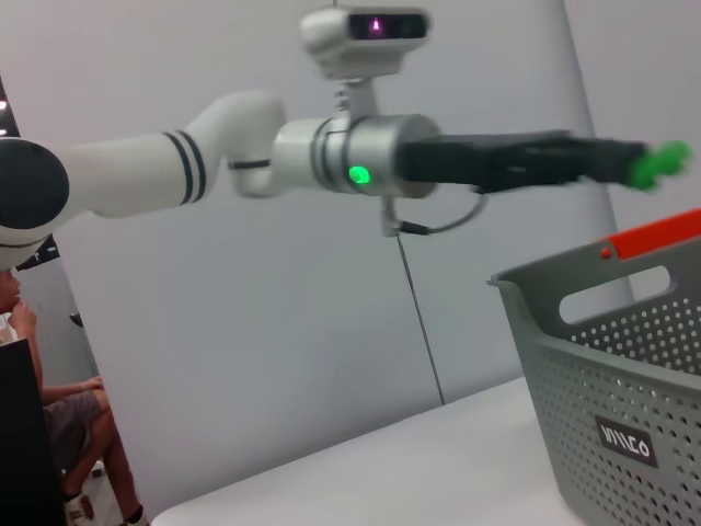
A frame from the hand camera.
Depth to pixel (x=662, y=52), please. Its depth is about 724 millimetres.
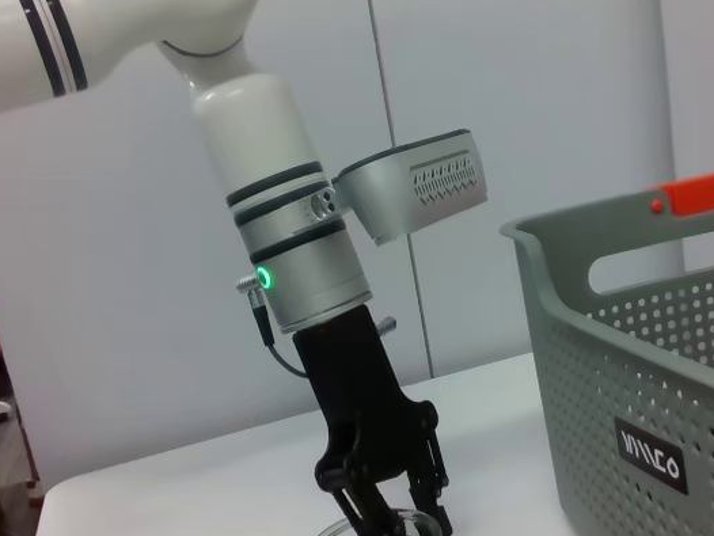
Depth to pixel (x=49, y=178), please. Its depth is about 743 millimetres.
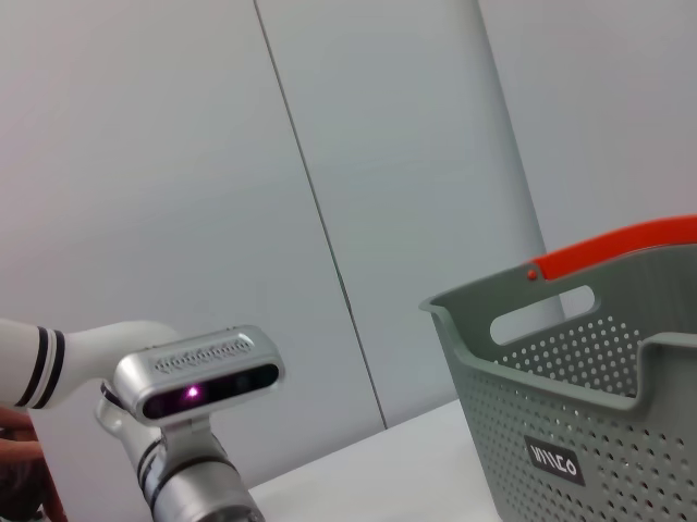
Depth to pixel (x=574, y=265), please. Its depth is about 617 millimetres.
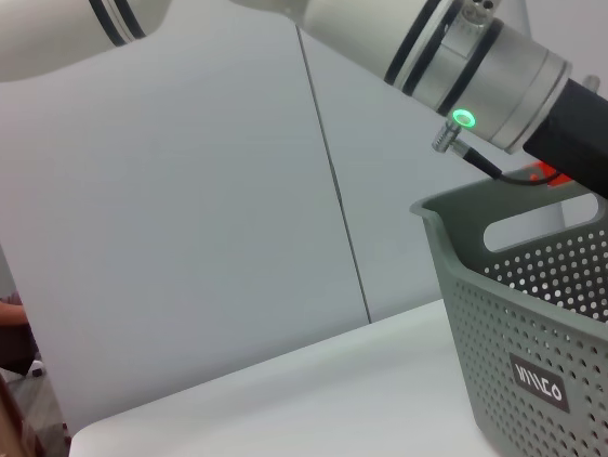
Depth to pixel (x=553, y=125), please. Its depth is about 368 millimetres.
